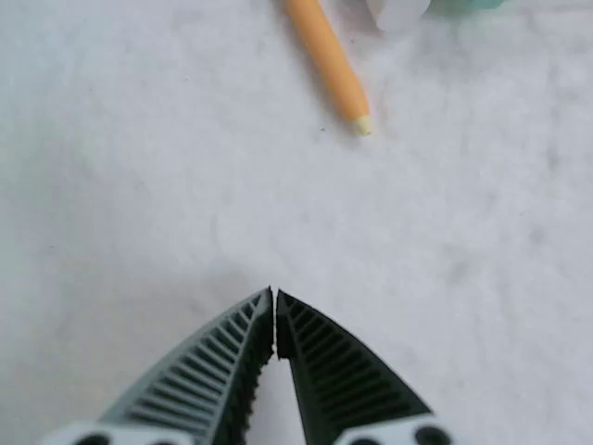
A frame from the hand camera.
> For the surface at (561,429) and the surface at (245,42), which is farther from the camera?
surface at (245,42)
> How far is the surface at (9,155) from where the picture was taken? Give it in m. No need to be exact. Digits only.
0.19
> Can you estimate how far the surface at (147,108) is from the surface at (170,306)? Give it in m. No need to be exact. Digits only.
0.09
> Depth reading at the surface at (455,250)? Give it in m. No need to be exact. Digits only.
0.18
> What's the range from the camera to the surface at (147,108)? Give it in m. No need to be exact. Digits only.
0.19
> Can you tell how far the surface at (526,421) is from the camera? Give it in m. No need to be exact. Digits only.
0.16
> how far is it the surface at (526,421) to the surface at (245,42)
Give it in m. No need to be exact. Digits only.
0.20
